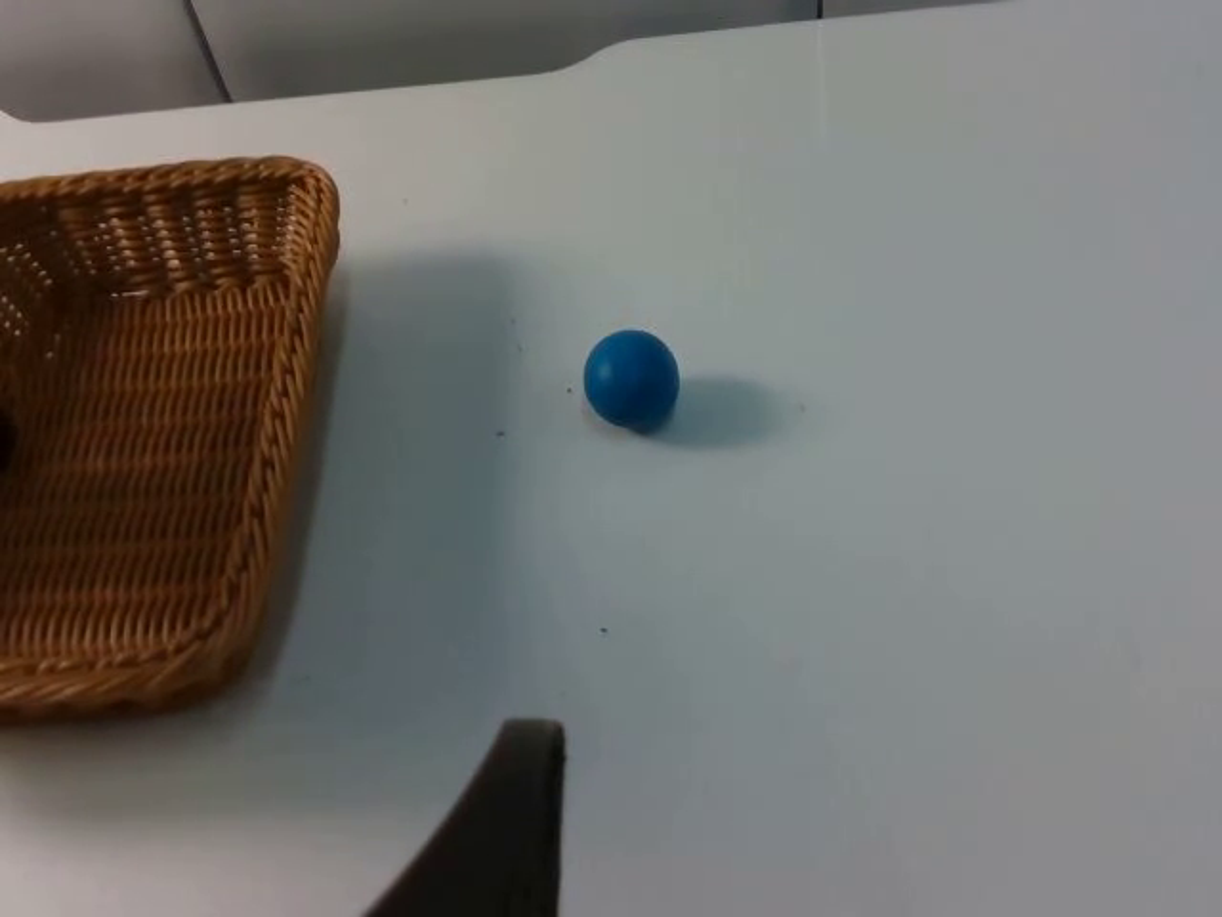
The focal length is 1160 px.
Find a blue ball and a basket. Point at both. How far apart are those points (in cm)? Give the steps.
Blue ball: at (631, 363), depth ≈ 49.0 cm
Basket: at (163, 287), depth ≈ 60.7 cm
Offset in the image plane ≈ 24.6 cm
Depth offset = 60.7 − 49.0 = 11.7 cm
Total distance = √(offset in the image plane² + depth offset²) = √(24.6² + 11.7²) = 27.2 cm
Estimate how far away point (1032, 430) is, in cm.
49.4
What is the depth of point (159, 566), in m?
0.493
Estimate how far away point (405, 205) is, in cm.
67.1
